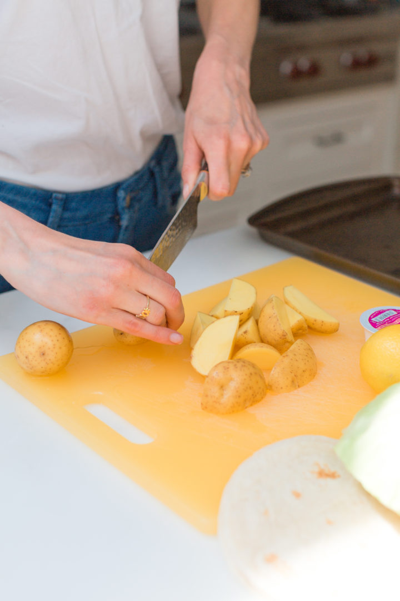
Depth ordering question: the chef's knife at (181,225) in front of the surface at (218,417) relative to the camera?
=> No
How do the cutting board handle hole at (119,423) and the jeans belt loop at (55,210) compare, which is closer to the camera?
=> The cutting board handle hole is nearer.
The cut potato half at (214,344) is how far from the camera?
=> 34.9 inches or so.
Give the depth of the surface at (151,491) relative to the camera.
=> Close to 29.4 inches.
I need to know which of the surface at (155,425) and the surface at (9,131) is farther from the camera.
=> The surface at (9,131) sits farther back.
